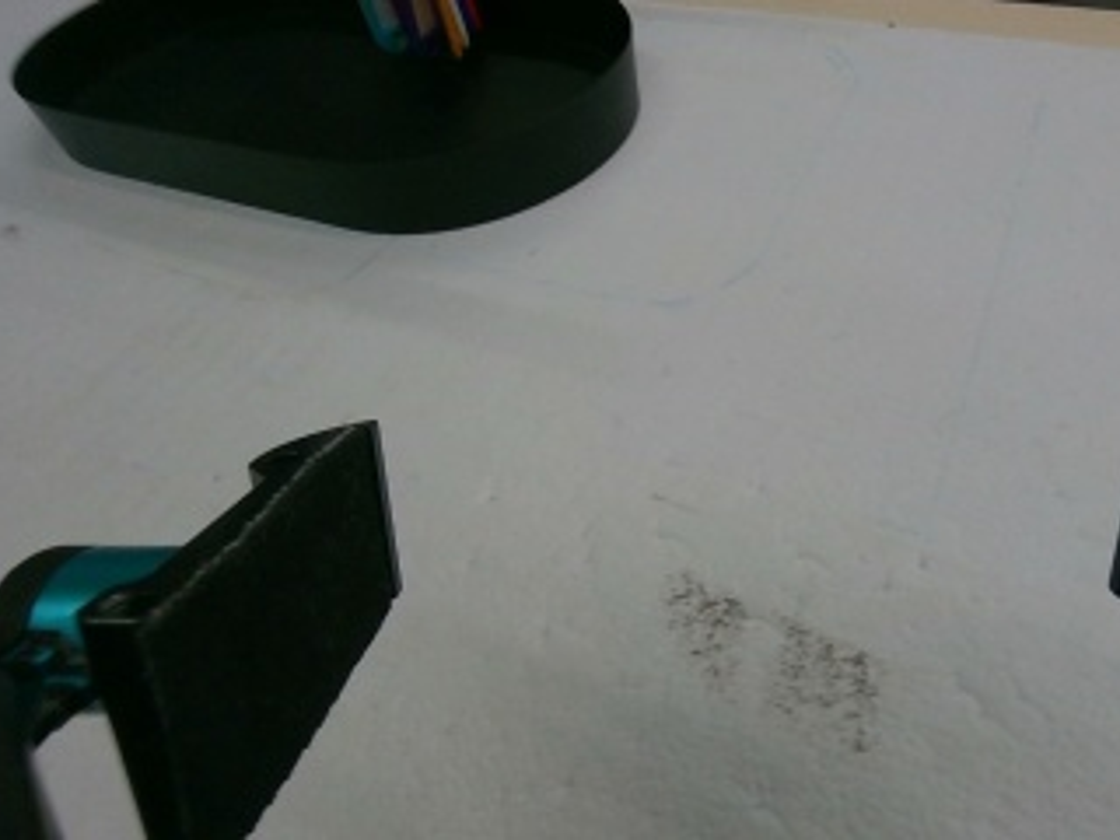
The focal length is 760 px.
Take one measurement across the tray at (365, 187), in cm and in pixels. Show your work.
True size ≈ 25.0 cm
Edges: (36, 117), (635, 117)
Size in the image = 635 - 36 = 599 px
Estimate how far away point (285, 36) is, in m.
0.397
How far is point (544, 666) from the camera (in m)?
0.170
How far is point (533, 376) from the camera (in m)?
0.227
